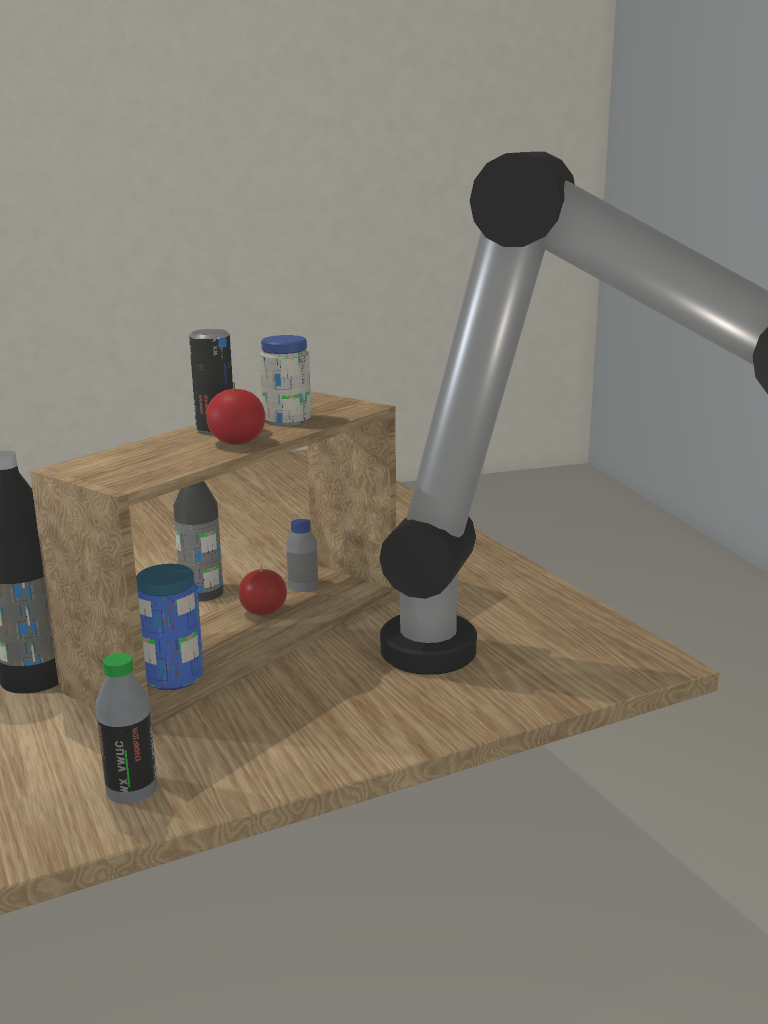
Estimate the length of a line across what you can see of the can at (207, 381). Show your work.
Actual size ≈ 5.1 cm
Endpoints: (193, 382), (232, 380)
Size in pixels = √((232 − 193)² + (382 − 380)²) = 39 px
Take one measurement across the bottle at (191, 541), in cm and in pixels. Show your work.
Actual size ≈ 6.6 cm
Endpoints: (176, 543), (219, 540)
Size in pixels = √((219 − 176)² + (543 − 540)²) = 43 px
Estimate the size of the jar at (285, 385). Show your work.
Actual size ≈ 12.2 cm
Endpoints: (283, 335), (287, 425)
Size in pixels = √((287 − 283)² + (425 − 335)²) = 90 px
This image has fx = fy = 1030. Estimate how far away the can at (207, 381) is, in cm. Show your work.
Depth = focal length × actual size ÷ size in pixels = 1030 × 5.1 ÷ 39 = 134.7 cm
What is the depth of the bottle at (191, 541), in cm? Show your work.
Depth = focal length × actual size ÷ size in pixels = 1030 × 6.6 ÷ 43 = 158.1 cm
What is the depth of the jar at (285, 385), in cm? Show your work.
Depth = focal length × actual size ÷ size in pixels = 1030 × 12.2 ÷ 90 = 139.6 cm
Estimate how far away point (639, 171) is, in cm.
447.1
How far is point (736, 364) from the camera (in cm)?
394.6
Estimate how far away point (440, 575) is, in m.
1.319
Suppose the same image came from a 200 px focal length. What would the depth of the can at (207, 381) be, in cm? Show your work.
Depth = focal length × actual size ÷ size in pixels = 200 × 5.1 ÷ 39 = 26.2 cm
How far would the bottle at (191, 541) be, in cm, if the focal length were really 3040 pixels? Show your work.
Depth = focal length × actual size ÷ size in pixels = 3040 × 6.6 ÷ 43 = 466.6 cm
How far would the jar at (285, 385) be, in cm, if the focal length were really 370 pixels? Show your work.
Depth = focal length × actual size ÷ size in pixels = 370 × 12.2 ÷ 90 = 50.2 cm
